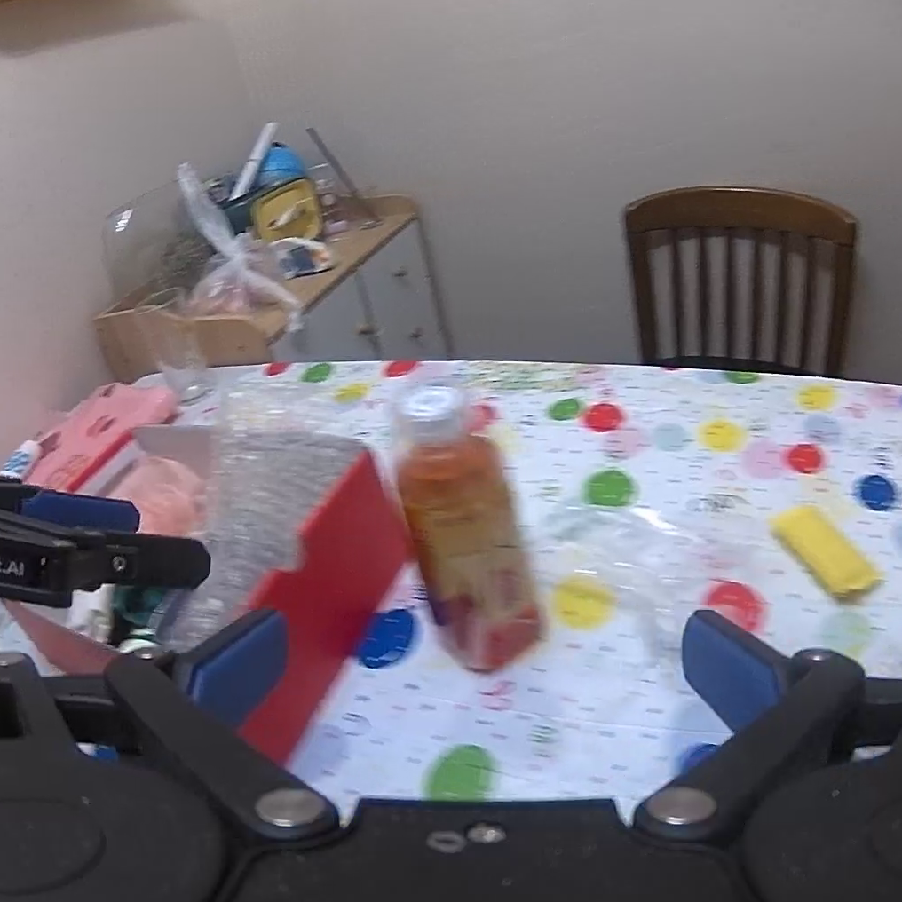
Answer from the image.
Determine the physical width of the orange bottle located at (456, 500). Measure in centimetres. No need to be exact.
6 cm
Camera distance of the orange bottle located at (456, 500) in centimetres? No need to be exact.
34 cm
